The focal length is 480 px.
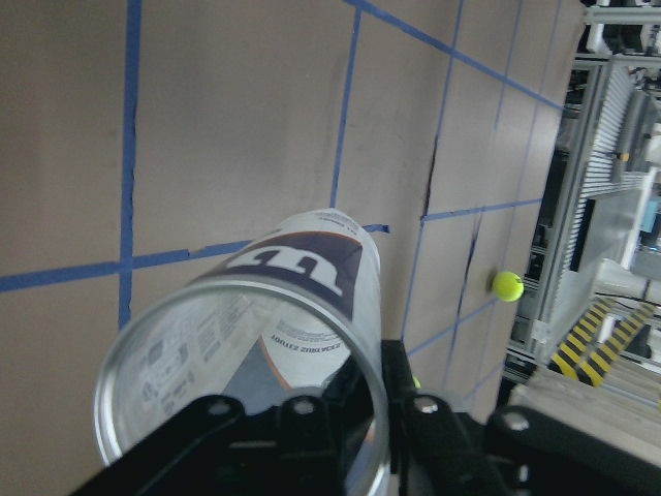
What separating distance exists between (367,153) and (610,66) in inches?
46.26

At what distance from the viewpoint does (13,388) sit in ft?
1.046

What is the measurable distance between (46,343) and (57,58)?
18.6 cm

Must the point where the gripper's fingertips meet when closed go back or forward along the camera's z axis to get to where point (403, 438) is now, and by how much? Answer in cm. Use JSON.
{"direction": "back", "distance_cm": 4.7}

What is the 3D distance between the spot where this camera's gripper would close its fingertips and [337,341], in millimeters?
82

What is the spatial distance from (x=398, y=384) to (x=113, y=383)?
8.9 cm

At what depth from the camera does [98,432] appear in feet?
0.483

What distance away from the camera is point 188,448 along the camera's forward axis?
9.5cm

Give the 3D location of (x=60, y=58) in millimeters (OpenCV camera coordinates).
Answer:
(-167, -113, 288)

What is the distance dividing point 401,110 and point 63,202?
0.414m

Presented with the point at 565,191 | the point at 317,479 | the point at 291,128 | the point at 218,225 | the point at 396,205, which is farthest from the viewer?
the point at 565,191

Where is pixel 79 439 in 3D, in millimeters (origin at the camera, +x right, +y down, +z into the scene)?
(-199, 148, 367)

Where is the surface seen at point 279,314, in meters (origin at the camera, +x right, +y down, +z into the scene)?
(-0.029, 0.033, 0.235)

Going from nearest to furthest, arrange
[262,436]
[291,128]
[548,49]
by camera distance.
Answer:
[262,436]
[291,128]
[548,49]

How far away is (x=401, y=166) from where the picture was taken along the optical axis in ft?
2.109

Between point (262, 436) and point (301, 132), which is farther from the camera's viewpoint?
point (301, 132)

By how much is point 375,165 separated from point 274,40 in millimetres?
217

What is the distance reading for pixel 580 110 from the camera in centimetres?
144.7

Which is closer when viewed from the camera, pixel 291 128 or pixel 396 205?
pixel 291 128

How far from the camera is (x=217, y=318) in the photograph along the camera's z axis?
0.199 metres

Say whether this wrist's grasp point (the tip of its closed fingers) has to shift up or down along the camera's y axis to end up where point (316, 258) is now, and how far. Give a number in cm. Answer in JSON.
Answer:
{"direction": "up", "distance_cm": 3.4}

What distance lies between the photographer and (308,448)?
89 millimetres

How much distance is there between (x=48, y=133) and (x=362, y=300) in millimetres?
246

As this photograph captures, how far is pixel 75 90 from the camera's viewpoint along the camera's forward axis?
30.0cm

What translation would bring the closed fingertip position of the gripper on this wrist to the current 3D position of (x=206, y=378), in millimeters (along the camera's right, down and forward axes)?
(-64, 14, 32)

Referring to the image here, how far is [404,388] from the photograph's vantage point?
0.400 feet

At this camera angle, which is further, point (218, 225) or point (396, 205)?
point (396, 205)
